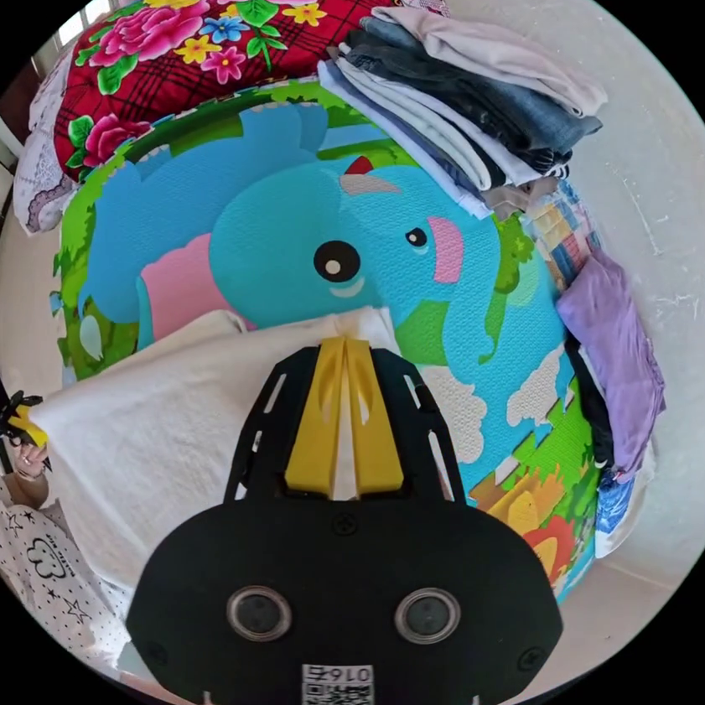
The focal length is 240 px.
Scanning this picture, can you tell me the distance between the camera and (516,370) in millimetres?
313

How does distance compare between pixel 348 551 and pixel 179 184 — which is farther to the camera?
pixel 179 184

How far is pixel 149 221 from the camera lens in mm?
234

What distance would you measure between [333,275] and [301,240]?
6.4 centimetres

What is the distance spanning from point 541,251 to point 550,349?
0.192 metres

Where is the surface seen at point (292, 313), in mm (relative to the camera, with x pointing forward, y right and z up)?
(260, -68, 43)

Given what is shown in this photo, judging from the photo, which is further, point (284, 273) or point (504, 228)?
point (504, 228)

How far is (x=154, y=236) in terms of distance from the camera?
237 mm

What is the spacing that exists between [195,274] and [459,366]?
362 millimetres

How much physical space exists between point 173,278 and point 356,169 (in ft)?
1.007

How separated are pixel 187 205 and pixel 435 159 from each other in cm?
39.2

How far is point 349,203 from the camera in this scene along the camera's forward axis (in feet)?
0.947

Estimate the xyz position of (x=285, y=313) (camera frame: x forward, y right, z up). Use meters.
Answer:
(0.258, -0.076, 0.043)

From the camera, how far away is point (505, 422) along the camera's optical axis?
11.93 inches

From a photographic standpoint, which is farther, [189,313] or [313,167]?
[313,167]

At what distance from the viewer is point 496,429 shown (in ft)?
0.981

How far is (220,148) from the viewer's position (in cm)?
25.5

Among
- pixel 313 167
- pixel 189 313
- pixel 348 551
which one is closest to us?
pixel 348 551

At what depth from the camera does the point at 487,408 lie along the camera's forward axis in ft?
0.978

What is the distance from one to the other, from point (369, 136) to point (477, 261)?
28.9 cm

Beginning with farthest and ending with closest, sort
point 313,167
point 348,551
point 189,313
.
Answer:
point 313,167
point 189,313
point 348,551

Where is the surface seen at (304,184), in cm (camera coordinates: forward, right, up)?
(28.0, -6.7, 23.7)

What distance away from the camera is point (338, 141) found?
0.295 m
